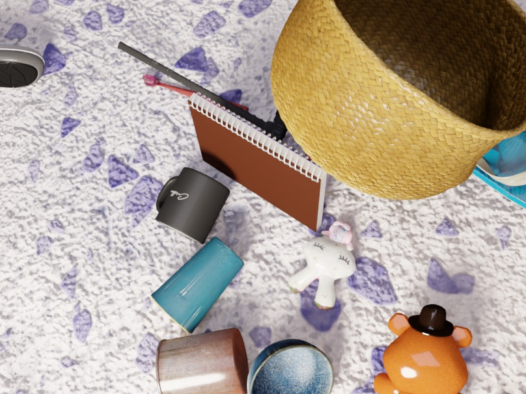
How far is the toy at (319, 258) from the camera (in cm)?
82.5
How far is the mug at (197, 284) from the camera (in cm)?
83.4
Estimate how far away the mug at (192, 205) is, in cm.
87.7
